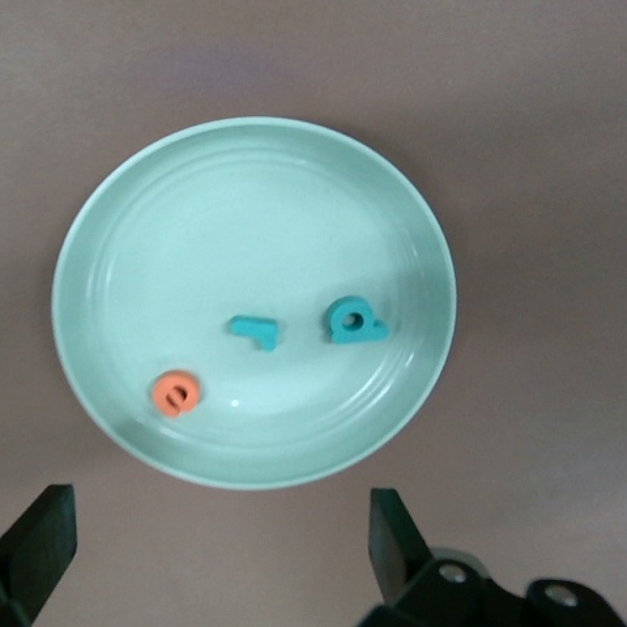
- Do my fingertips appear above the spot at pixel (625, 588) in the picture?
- Yes.
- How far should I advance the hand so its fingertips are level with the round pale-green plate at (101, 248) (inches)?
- Moving straight along its axis, the tool tip reaches the level of the round pale-green plate at (101, 248) after 3.6 inches.
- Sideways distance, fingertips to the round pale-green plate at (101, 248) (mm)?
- In the left-right direction, the round pale-green plate at (101, 248) is displaced from the claw by 65 millimeters left.
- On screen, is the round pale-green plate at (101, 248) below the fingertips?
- No.
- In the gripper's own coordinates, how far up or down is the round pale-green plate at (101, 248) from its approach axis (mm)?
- For the arm to point straight at the round pale-green plate at (101, 248), its up/down shift in the end effector's frame is 82 millimeters up.
